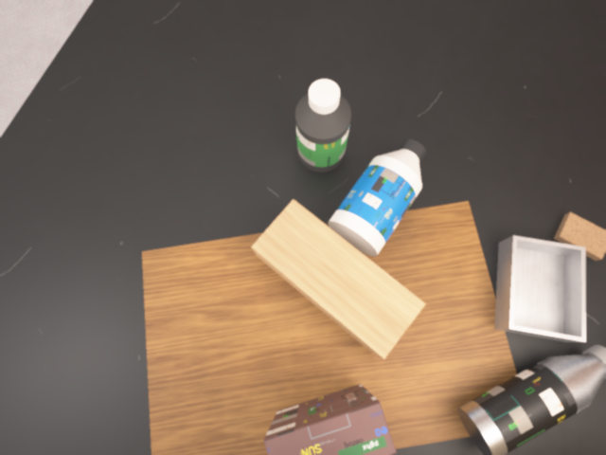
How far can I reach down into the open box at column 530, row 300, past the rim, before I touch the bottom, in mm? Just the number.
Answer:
30
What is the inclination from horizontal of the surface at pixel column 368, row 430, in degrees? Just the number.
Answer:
0
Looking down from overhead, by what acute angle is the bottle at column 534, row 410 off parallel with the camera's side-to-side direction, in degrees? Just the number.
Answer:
26
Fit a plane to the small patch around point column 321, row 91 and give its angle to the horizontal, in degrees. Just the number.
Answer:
0
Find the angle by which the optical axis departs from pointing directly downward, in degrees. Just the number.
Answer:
15
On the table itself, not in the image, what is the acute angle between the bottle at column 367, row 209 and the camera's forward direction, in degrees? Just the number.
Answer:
40
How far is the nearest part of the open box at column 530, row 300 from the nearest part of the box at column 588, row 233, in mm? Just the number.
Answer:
10
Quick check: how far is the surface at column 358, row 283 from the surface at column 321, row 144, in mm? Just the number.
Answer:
149
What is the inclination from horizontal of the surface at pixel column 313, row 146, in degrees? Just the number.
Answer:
90
